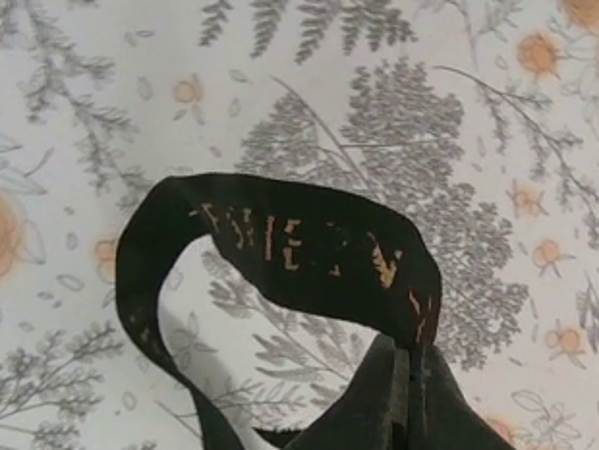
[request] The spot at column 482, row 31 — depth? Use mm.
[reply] 334 mm
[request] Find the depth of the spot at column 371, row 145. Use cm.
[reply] 32.1 cm
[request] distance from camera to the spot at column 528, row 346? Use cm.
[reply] 35.3 cm
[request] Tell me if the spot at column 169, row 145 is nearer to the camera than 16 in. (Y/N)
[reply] Y
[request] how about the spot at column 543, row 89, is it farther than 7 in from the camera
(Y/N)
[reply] Y
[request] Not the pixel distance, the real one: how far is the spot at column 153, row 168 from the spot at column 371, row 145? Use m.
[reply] 0.090 m
